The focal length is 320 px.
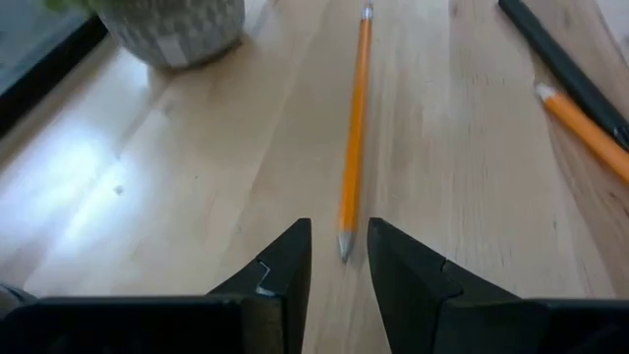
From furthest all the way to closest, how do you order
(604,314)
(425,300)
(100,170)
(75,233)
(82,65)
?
(82,65) → (100,170) → (75,233) → (425,300) → (604,314)

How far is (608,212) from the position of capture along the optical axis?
0.125 meters

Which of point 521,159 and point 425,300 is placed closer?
point 425,300

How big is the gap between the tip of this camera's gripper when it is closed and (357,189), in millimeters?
41

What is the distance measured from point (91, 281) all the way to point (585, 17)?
1.019ft

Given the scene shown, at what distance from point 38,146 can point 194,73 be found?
107mm

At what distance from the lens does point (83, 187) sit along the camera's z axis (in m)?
0.174

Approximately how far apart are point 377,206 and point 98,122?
0.612 ft

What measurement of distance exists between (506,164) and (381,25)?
0.135m

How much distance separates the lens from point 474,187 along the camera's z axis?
140 mm

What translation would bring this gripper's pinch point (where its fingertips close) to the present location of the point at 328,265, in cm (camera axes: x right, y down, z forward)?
(-0.5, 1.6, 2.0)

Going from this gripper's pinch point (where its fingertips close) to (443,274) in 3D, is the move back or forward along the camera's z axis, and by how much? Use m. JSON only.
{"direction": "back", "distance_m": 0.043}

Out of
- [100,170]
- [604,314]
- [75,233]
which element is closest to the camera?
[604,314]

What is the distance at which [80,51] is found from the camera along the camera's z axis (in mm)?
251

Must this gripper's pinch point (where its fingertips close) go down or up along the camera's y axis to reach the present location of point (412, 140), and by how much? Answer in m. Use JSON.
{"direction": "up", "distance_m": 0.039}

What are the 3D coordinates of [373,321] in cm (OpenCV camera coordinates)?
(2.1, 5.1, 11.5)

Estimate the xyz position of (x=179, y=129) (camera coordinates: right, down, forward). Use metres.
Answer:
(-0.082, -0.030, 0.190)

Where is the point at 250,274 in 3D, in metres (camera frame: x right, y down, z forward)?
(-0.014, 0.020, 0.066)

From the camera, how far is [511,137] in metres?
0.153

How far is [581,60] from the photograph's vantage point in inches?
6.92

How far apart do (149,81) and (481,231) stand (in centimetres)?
22.6

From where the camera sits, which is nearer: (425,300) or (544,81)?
(425,300)

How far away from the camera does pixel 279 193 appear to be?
153 mm

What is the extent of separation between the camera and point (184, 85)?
214mm

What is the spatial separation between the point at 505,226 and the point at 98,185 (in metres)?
0.201

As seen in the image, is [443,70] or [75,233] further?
[443,70]

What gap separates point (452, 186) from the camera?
14.2 centimetres
